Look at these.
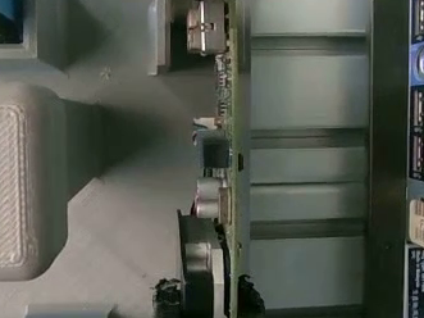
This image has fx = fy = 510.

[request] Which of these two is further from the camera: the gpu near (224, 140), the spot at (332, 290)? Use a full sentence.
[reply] From the camera's viewpoint, the farther of the gpu near (224, 140) and the spot at (332, 290) is the spot at (332, 290).
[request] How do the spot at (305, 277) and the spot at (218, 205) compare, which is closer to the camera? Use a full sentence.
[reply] From the camera's viewpoint, the closer of the spot at (305, 277) and the spot at (218, 205) is the spot at (218, 205).
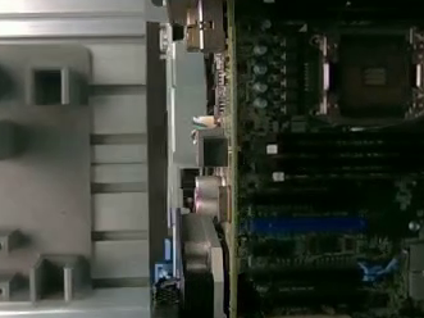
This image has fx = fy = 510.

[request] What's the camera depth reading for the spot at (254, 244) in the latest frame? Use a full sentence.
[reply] Relative to the camera, the spot at (254, 244) in the latest frame sits at a depth of 16.0 inches.
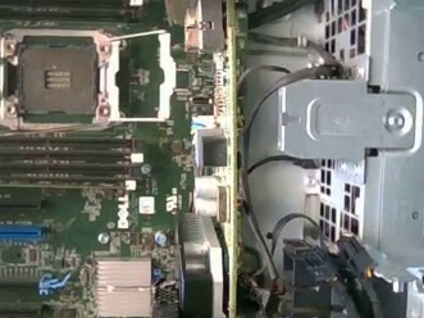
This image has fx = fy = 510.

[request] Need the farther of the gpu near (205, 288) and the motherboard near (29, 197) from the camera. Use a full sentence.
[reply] Comparing the gpu near (205, 288) with the motherboard near (29, 197), the object at greater depth is the motherboard.
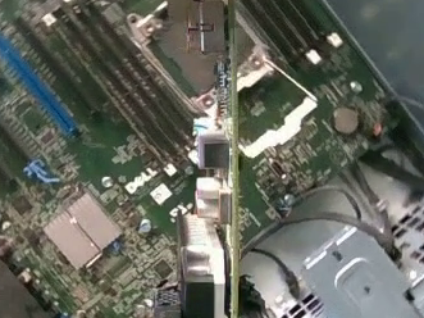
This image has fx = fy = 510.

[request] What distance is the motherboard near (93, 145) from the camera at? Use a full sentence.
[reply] The motherboard near (93, 145) is at a depth of 14.9 inches.
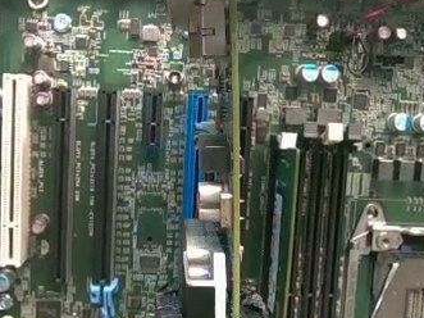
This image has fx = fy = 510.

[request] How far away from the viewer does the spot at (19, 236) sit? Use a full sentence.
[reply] The camera sees the spot at (19, 236) at a depth of 8.7 inches.
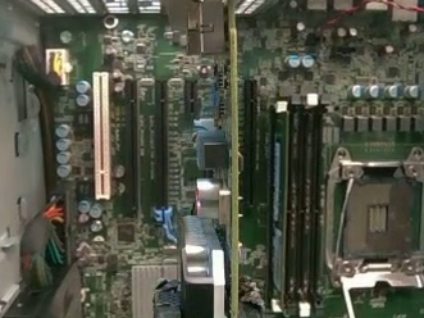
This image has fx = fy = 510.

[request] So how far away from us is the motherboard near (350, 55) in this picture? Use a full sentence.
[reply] The distance from the camera to the motherboard near (350, 55) comes out to 14.1 inches.
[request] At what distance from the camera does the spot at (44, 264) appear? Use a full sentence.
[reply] The depth of the spot at (44, 264) is 11.2 inches.
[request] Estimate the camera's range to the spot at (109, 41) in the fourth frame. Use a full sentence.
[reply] From the lens, the spot at (109, 41) in the fourth frame is about 14.7 inches away.
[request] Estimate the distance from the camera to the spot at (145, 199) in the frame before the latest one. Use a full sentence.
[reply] The spot at (145, 199) in the frame before the latest one has a depth from the camera of 9.4 inches.
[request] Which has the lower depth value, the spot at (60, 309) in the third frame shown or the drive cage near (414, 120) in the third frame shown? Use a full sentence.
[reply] Comparing the spot at (60, 309) in the third frame shown with the drive cage near (414, 120) in the third frame shown, the nearer to the camera is the drive cage near (414, 120) in the third frame shown.
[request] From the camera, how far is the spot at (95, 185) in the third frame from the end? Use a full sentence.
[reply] The camera sees the spot at (95, 185) in the third frame from the end at a depth of 15.0 inches.
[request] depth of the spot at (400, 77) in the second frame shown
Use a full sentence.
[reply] Measured from the camera, the spot at (400, 77) in the second frame shown is 16.0 inches away.
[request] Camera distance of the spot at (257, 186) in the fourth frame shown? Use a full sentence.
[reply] Looking through the camera, the spot at (257, 186) in the fourth frame shown is about 15.5 inches away.
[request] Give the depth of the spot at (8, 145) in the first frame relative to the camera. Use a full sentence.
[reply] Looking through the camera, the spot at (8, 145) in the first frame is about 2.7 inches away.
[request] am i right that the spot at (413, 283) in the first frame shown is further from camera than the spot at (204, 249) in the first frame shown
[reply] yes
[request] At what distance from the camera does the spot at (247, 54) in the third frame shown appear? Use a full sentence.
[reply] The spot at (247, 54) in the third frame shown has a depth from the camera of 15.7 inches.
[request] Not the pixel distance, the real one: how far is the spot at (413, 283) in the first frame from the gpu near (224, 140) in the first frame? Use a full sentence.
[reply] The gpu near (224, 140) in the first frame lies at a distance from the spot at (413, 283) in the first frame of about 4.7 inches.
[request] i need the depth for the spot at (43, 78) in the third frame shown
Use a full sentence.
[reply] The distance from the camera to the spot at (43, 78) in the third frame shown comes out to 14.7 inches.
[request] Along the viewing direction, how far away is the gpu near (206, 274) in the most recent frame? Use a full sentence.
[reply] The distance between the lens and the gpu near (206, 274) in the most recent frame is 5.0 inches.
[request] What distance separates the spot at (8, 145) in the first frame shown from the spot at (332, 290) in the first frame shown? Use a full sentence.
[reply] Measured point to point, the spot at (8, 145) in the first frame shown and the spot at (332, 290) in the first frame shown are 7.3 inches apart.
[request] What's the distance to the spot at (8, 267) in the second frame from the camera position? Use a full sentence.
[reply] Along the camera's viewing axis, the spot at (8, 267) in the second frame is 15.7 inches out.
